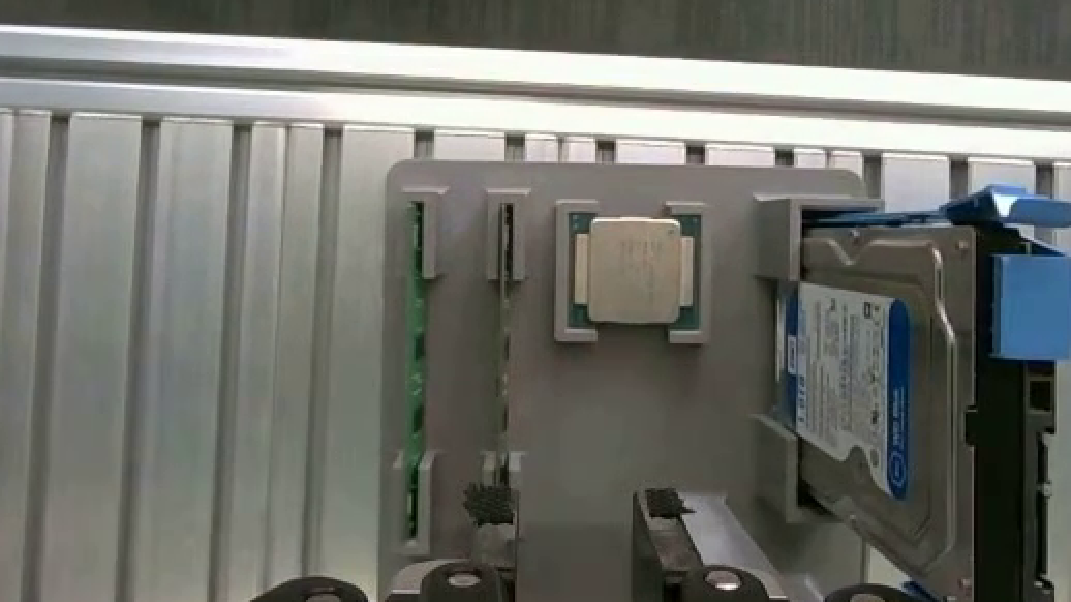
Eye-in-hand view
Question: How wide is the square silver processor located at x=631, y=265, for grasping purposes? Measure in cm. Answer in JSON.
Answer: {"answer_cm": 4.8}

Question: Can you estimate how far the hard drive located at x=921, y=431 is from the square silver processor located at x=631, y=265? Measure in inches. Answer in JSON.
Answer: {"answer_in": 5.3}

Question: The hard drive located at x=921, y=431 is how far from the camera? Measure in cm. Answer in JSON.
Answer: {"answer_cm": 22.6}

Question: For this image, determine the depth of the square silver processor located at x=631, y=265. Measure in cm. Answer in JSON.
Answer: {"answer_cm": 33.6}

